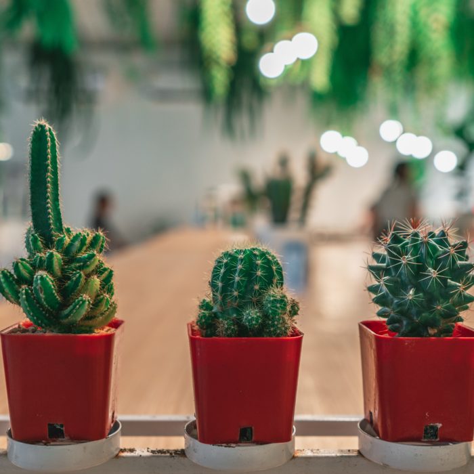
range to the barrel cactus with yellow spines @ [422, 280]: 54.1 cm
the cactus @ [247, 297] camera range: 55.0 cm
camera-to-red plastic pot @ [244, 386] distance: 54.2 cm
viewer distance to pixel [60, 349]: 53.3 cm
